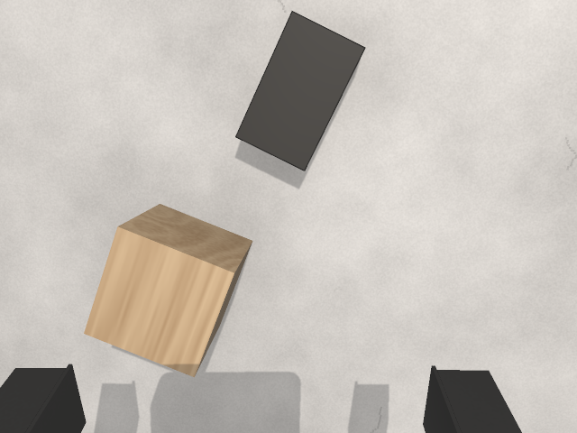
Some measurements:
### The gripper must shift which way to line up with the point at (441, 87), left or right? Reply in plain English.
From the hand's current position, the point at (441, 87) is to the right.

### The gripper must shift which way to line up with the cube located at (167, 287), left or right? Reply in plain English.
From the hand's current position, the cube located at (167, 287) is to the left.

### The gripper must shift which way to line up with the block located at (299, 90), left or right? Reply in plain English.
From the hand's current position, the block located at (299, 90) is to the right.

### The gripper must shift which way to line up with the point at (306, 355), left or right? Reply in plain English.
From the hand's current position, the point at (306, 355) is to the right.

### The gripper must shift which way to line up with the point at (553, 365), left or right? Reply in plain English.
From the hand's current position, the point at (553, 365) is to the right.

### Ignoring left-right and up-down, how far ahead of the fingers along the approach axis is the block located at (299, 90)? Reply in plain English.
Along the gripper's pointing direction, the block located at (299, 90) lies ahead of the fingertips by 7.1 cm.

